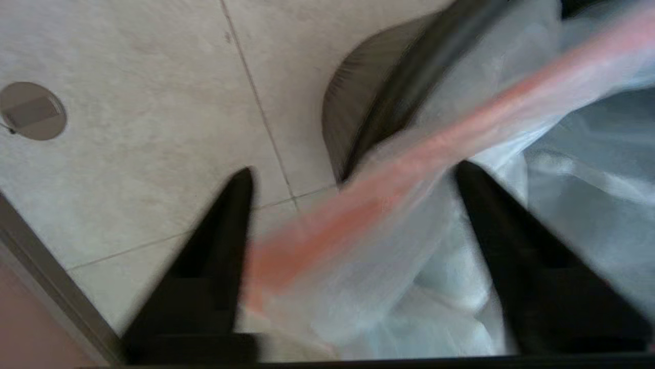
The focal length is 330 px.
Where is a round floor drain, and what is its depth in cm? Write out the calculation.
Location: (31, 109)
Edge pixels: (33, 83), (33, 140)
Size in pixels = 140 − 83 = 57 px
Real size ≈ 6.0 cm
Depth = focal length × real size ÷ size in pixels = 330 × 6.0 ÷ 57 = 34.7 cm
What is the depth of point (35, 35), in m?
0.324
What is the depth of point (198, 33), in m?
0.339
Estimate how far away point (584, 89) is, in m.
0.118
